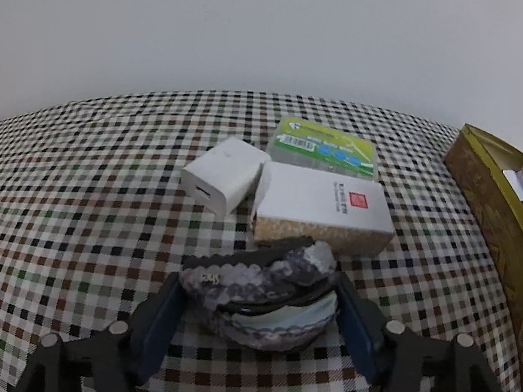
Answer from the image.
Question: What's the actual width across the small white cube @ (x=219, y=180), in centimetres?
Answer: around 5.7cm

